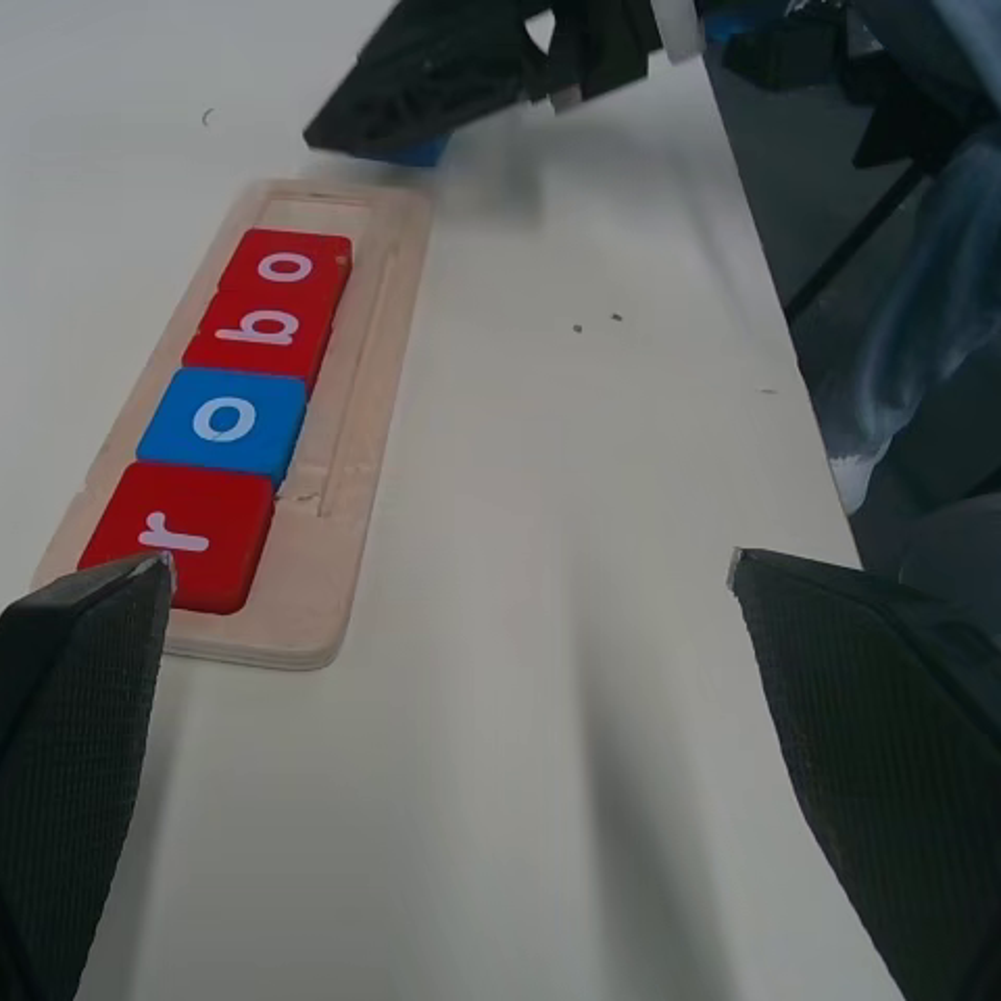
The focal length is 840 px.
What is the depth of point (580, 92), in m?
0.260
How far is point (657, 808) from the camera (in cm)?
16.0
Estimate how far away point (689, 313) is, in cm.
26.6
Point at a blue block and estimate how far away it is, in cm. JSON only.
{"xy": [224, 418], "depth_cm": 20.5}
